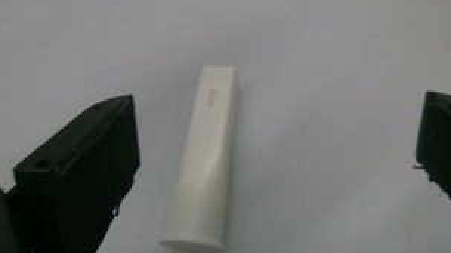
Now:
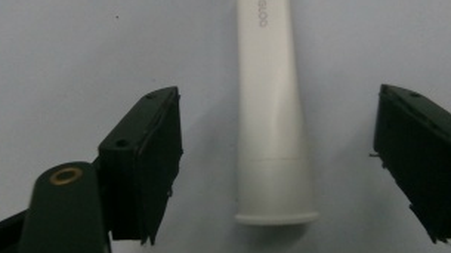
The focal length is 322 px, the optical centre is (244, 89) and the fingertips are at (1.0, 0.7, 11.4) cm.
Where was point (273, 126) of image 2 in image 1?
[204, 175]
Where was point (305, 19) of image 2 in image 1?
[249, 108]
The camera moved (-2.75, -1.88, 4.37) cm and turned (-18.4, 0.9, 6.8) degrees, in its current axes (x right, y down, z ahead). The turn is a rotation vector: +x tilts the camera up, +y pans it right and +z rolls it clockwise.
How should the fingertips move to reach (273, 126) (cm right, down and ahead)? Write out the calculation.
In image 1: (204, 175)
Lens distortion: small
Without the rotation = (204, 175) rotated by (18.4, -0.9, -6.8) degrees = (204, 74)
Disparity in x = 204 - 273 = -69 px
Pixels from centre = 204 - 244 = -40 px
Depth = (focal length * move right - pixels from centre * move ahead) / disparity = (322 * (-2.75) - (-40) * 4.37) / (-69) = (-885.5 - (-174.8)) / (-69) = -710.7 / (-69) = 10.3 cm
Right of the camera = (x - centre x) * depth / focal length = (273 - 244) * 10.3 / 322 = 0.9 cm
Down from the camera = (y - centre y) * depth / focal length = (126 - 89) * 10.3 / 322 = 1.2 cm
From the fingertips = (right, down, depth) - fingertips = (0.9, 1.2, 10.3) - (1.0, 0.7, 11.4) = (-0.1, 0.5, -1.1) cm
Is that point where the fingertips would close? yes
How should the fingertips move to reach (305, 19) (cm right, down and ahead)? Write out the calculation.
In image 1: (249, 108)
Lens distortion: small
Without the rotation = (249, 108) rotated by (18.4, -0.9, -6.8) degrees = (240, 2)
Disparity in x = 240 - 305 = -65 px
Pixels from centre = 240 - 244 = -4 px
Depth = (focal length * move right - pixels from centre * move ahead) / disparity = (322 * (-2.75) - (-4) * 4.37) / (-65) = (-885.5 - (-17.48)) / (-65) = -868.02 / (-65) = 13.4 cm
Right of the camera = (x - centre x) * depth / focal length = (305 - 244) * 13.4 / 322 = 2.5 cm
Down from the camera = (y - centre y) * depth / focal length = (19 - 89) * 13.4 / 322 = -2.9 cm
From the fingertips = (right, down, depth) - fingertips = (2.5, -2.9, 13.4) - (1.0, 0.7, 11.4) = (1.5, -3.6, 2.0) cm
Is that point where the fingertips would close? no
